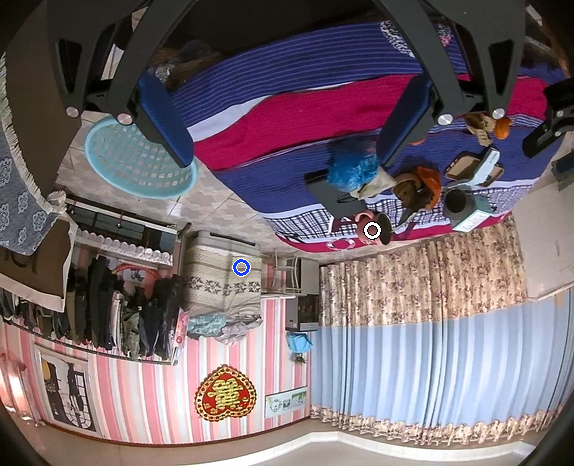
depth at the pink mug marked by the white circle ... 48.0 centimeters
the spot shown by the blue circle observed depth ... 222.5 centimeters
